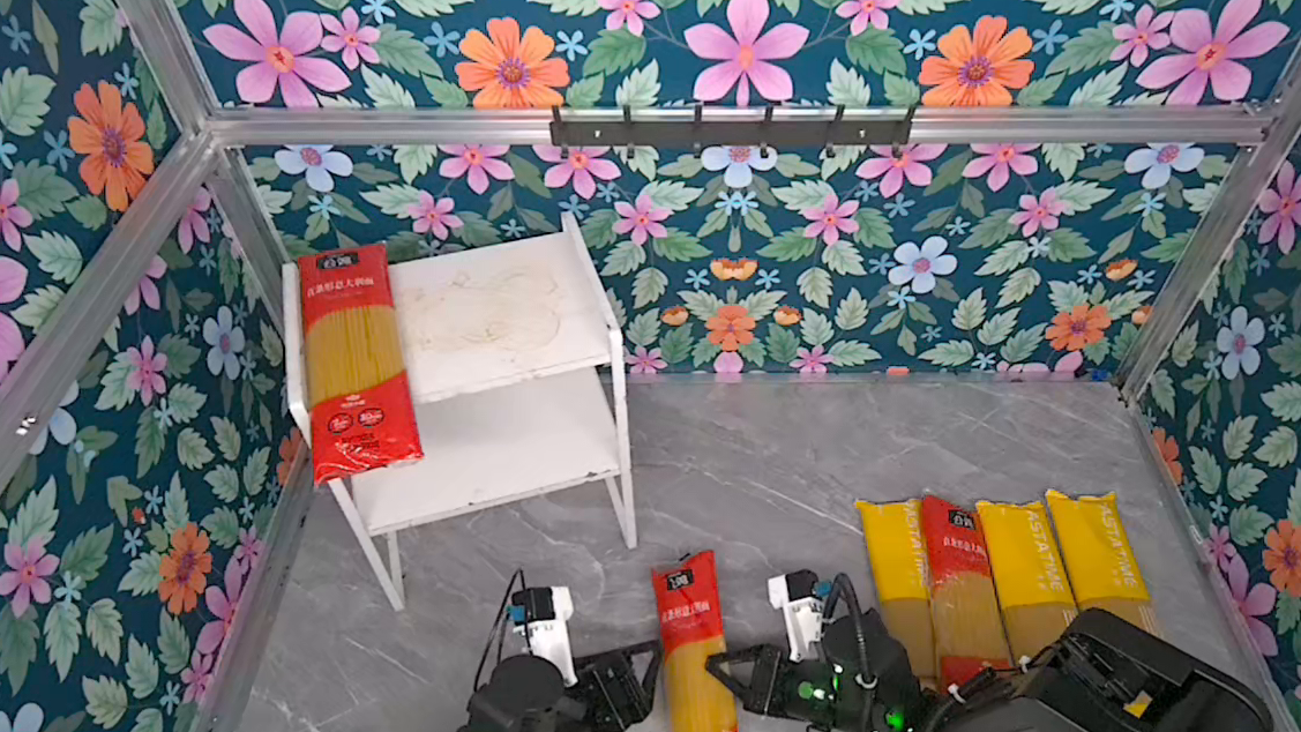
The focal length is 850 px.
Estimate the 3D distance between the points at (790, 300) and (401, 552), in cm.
61.0
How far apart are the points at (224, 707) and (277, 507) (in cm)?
28.3
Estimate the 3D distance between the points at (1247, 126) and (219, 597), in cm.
130.8
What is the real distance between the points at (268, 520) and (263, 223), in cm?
38.9
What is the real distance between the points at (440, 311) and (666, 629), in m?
0.414
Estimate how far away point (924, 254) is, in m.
1.109
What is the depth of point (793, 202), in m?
1.046
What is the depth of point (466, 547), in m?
1.058
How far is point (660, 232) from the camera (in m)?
1.085
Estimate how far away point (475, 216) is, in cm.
106.8
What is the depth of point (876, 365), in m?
1.255
